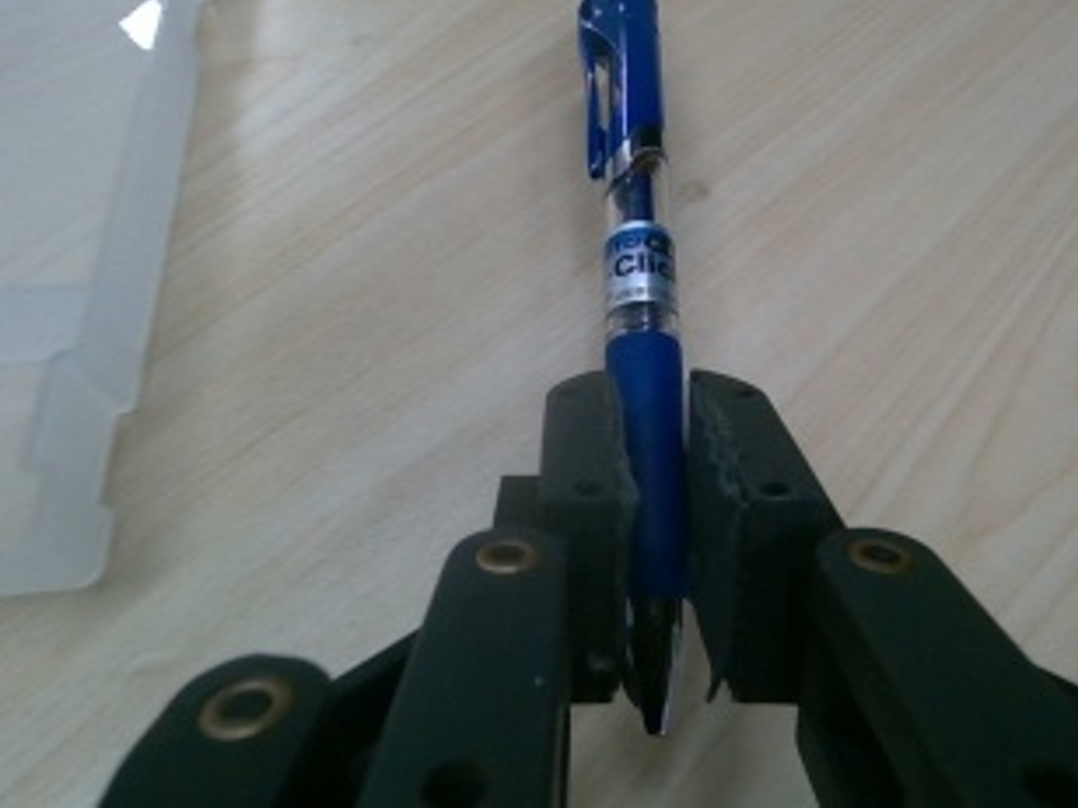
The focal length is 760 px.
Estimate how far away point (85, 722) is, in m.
0.106
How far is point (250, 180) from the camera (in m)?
0.152
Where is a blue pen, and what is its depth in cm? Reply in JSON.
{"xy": [617, 12], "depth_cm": 14.7}
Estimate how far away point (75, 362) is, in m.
0.116
